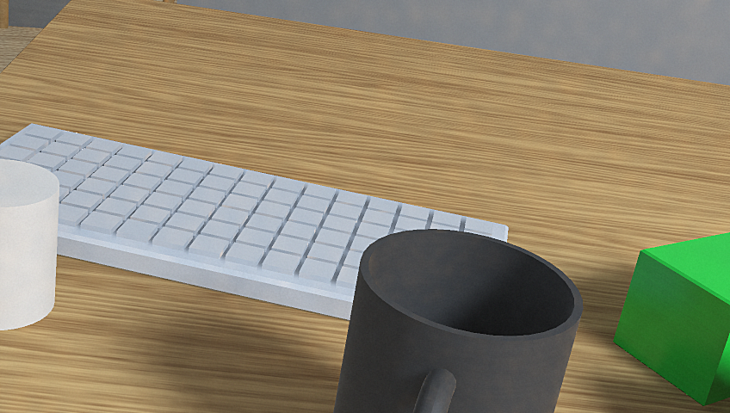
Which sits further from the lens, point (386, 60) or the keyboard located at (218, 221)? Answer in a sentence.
Point (386, 60), it's more distant.
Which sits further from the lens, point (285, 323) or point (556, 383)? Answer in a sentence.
Point (285, 323), it's more distant.
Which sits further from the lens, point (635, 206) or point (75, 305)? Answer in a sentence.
Point (635, 206), it's more distant.
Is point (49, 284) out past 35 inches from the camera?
no
